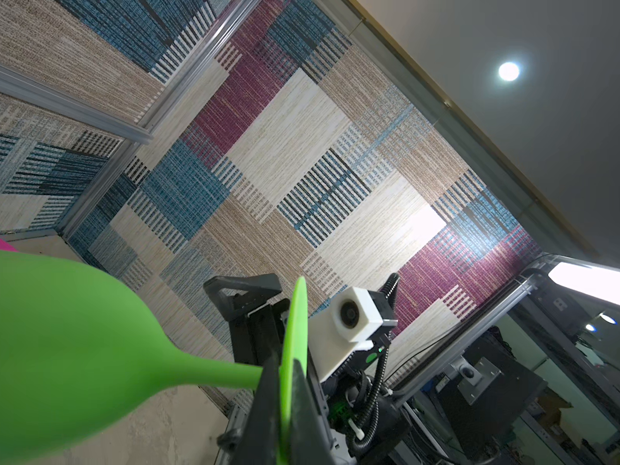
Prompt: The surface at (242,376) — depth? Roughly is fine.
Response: Approximately 10 centimetres.

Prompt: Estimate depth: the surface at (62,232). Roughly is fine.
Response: Approximately 72 centimetres.

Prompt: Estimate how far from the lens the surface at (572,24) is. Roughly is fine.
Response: Approximately 148 centimetres.

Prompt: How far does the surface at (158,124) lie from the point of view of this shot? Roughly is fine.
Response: Approximately 71 centimetres.

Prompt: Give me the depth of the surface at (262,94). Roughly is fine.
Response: Approximately 70 centimetres.

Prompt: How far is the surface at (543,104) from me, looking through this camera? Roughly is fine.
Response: Approximately 190 centimetres.

